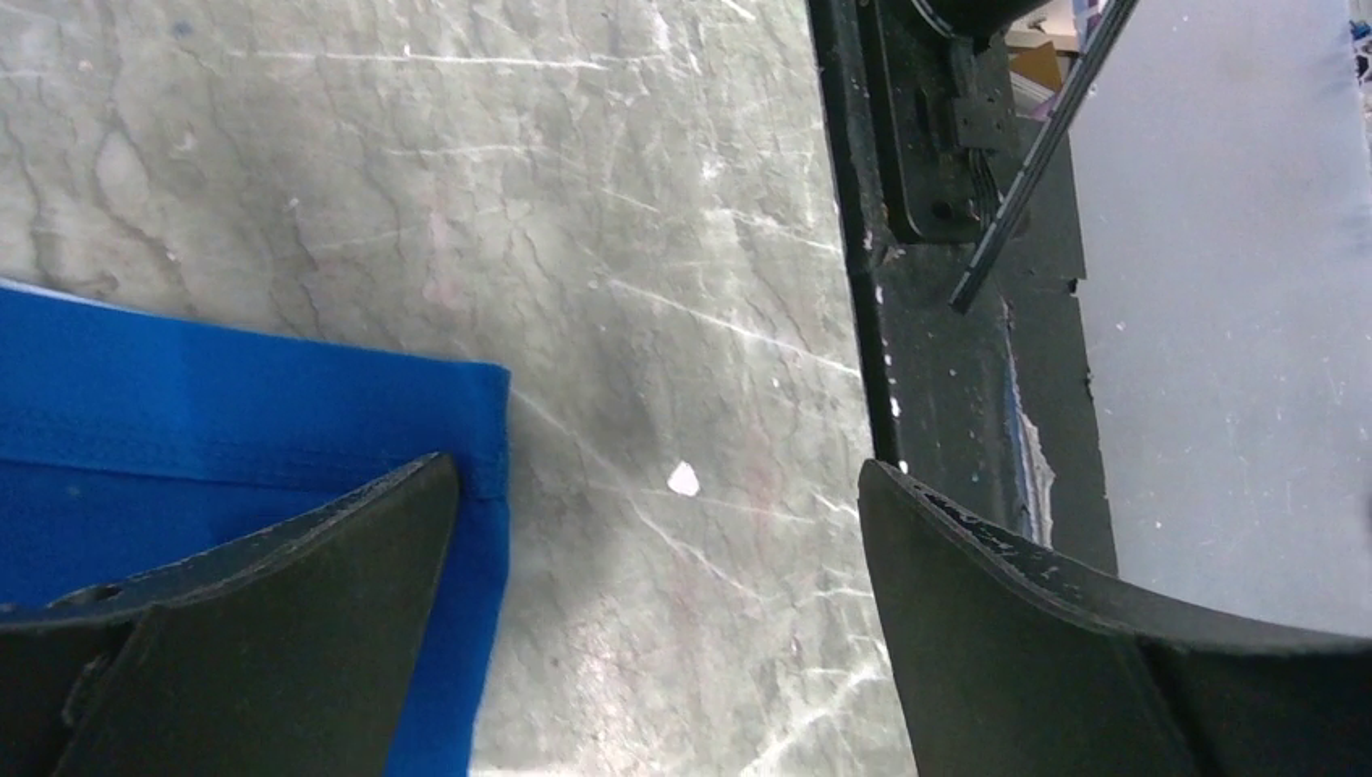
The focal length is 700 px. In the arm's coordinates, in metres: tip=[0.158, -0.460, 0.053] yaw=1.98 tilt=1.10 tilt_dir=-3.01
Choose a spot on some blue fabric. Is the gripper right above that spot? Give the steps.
Blue fabric: at (188, 429)
Going straight down, the gripper lands at: (591, 477)
Offset right in the image: about -0.088 m
Offset up in the image: about 0.006 m
Image right, in the arm's axes = (cos(yaw), sin(yaw)) = (cos(1.98), sin(1.98)) = (-0.398, 0.917)
Image up, in the arm's axes = (-sin(yaw), cos(yaw)) = (-0.917, -0.398)
Move = offset right * image right + offset up * image up = -0.088 * (-0.398, 0.917) + 0.006 * (-0.917, -0.398) = (0.030, -0.083) m
Target = tip + move = (0.158, -0.460) + (0.030, -0.083) = (0.188, -0.543) m
Length of the move = sqrt(0.030^2 + (-0.083)^2) = 0.088 m
Lined up (within 0.02 m)? 0.088 >= 0.02, so no
